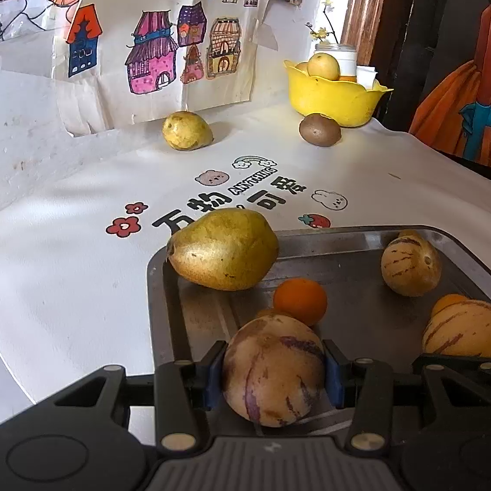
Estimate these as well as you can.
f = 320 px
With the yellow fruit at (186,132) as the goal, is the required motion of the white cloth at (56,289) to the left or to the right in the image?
right
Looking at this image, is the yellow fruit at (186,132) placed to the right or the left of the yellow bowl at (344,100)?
left
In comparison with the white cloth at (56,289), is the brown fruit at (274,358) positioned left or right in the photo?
right
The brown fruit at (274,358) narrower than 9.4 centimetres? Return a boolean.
true
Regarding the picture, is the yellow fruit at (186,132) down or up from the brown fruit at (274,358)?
up
